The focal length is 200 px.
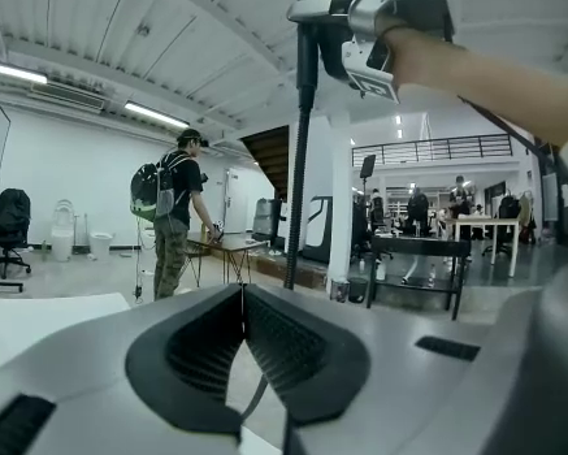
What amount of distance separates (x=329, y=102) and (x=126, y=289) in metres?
3.948

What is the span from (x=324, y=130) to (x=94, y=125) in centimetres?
470.8

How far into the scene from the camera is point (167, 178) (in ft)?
4.231

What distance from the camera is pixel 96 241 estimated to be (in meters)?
2.524

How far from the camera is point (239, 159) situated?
5177mm

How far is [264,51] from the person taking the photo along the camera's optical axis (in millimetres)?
1647

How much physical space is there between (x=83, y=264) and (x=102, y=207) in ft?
4.375

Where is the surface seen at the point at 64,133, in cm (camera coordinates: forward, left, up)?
(197.1, 407.4, 159.0)

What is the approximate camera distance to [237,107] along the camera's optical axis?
3.083 meters

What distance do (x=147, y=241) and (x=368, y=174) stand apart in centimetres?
455.5

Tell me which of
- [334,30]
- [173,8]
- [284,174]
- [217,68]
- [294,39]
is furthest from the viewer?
[284,174]

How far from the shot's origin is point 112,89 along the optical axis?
1927 mm

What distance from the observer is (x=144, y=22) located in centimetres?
99.6

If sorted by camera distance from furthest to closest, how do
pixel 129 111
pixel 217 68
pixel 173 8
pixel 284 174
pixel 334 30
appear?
pixel 284 174 → pixel 129 111 → pixel 217 68 → pixel 173 8 → pixel 334 30

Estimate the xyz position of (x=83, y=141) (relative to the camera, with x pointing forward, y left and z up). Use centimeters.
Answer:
(233.4, 384.9, 152.9)

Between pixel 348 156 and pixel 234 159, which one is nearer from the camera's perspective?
pixel 348 156

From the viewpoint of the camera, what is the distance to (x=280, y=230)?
4498mm

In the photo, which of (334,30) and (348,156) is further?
(348,156)

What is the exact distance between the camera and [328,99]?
270.5 cm

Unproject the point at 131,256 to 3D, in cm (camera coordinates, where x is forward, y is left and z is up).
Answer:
(315.2, 287.9, -70.1)

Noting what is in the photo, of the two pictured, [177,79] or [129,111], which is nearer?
[177,79]

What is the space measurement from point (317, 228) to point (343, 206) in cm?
79.4

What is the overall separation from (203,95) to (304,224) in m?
2.858
